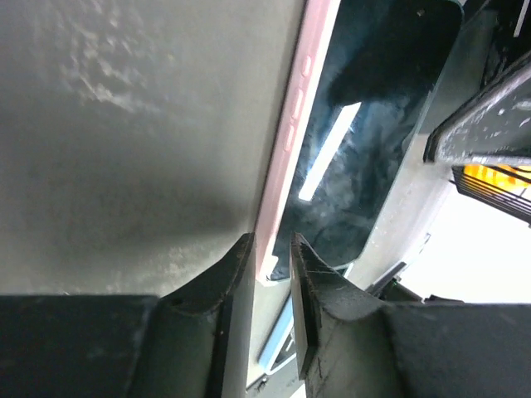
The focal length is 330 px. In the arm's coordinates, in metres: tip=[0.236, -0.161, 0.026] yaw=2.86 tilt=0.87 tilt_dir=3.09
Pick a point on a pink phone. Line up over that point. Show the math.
Pink phone: at (321, 12)
Where the gripper would land: (260, 234)
Offset right in the image ≈ 0.030 m
Offset up in the image ≈ 0.089 m
Image right, in the arm's axes = (cos(yaw), sin(yaw)) = (cos(2.86), sin(2.86)) = (-0.961, 0.278)
Image up, in the arm's axes = (-sin(yaw), cos(yaw)) = (-0.278, -0.961)
Move = offset right × image right + offset up × image up = 0.030 × (-0.961, 0.278) + 0.089 × (-0.278, -0.961) = (-0.054, -0.077) m
Target = tip + move = (0.236, -0.161) + (-0.054, -0.077) = (0.182, -0.238) m
Length of the move = √((-0.054)² + (-0.077)²) = 0.094 m
Lined up to begin with (within 0.02 m)? 0.094 ≥ 0.02, so no
